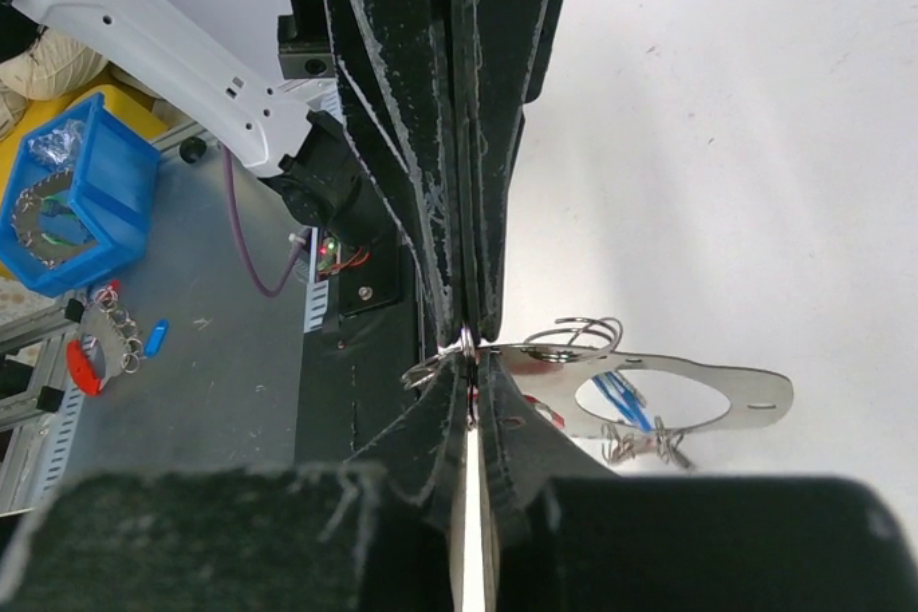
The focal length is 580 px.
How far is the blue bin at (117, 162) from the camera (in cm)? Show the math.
True span ≈ 24.6 cm
Edges: (9, 270), (142, 137)
Span in pixels = √((142 - 9)² + (270 - 137)²) = 188 px
Distance from the camera = focal length × true span / span in pixels = 580 × 24.6 / 188 = 75.9 cm
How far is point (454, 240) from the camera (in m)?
0.131
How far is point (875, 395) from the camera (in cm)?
36.4
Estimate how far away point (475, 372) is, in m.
0.128
